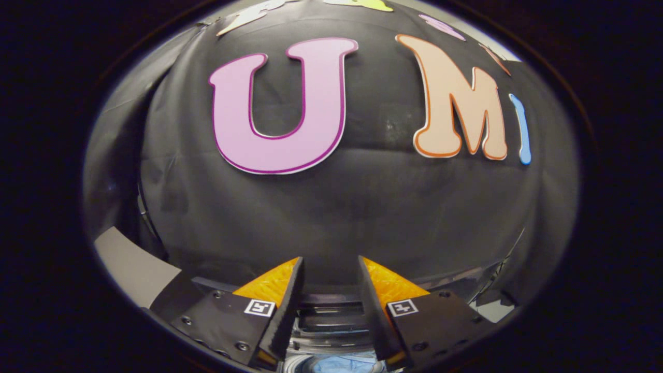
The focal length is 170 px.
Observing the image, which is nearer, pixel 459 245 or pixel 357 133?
pixel 357 133

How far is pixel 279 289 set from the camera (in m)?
0.09

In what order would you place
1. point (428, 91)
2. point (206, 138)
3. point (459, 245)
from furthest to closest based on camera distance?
point (459, 245)
point (206, 138)
point (428, 91)

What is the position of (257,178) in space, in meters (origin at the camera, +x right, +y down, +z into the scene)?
(-0.147, -0.031, 0.294)

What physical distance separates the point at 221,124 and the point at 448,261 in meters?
0.66

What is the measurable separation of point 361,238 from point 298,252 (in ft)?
0.47

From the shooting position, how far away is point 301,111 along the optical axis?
0.787 ft

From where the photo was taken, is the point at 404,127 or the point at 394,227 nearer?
the point at 404,127

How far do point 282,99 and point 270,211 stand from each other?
0.24 meters

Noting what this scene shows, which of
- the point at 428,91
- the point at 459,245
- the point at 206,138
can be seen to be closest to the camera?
the point at 428,91

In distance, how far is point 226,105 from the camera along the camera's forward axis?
235 millimetres

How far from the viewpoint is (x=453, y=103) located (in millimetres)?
201

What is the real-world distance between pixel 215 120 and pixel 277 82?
0.15 m

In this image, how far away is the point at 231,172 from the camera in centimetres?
29.2

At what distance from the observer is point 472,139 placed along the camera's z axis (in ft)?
0.75

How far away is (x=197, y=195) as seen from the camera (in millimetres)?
310

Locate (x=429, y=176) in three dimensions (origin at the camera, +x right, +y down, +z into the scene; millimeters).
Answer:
(169, -35, 272)

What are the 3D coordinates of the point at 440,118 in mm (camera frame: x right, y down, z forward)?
(169, -139, 211)

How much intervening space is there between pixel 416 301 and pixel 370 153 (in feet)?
0.79

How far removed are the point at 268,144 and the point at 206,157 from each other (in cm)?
16.2

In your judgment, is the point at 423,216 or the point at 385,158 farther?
the point at 423,216

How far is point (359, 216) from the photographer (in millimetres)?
307

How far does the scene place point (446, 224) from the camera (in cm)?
31.0
